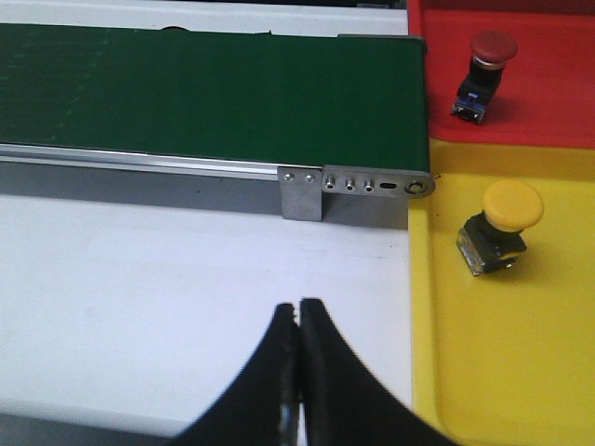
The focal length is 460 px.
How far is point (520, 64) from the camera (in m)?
0.49
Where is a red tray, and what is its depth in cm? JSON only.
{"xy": [542, 106], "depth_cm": 45.0}
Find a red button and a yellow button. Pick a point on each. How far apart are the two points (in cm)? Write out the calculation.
Red button: pixel (495, 46), depth ≈ 38.5 cm
Yellow button: pixel (513, 204), depth ≈ 29.8 cm
Offset in the image plane ≈ 13.5 cm
Depth offset = 38.5 - 29.8 = 8.7 cm
Total distance = √(offset in the image plane² + depth offset²) = √(13.5² + 8.7²) = 16.1 cm
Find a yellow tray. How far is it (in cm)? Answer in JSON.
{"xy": [505, 338], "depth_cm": 32.5}
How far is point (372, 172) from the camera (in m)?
0.33
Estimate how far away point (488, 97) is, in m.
0.41
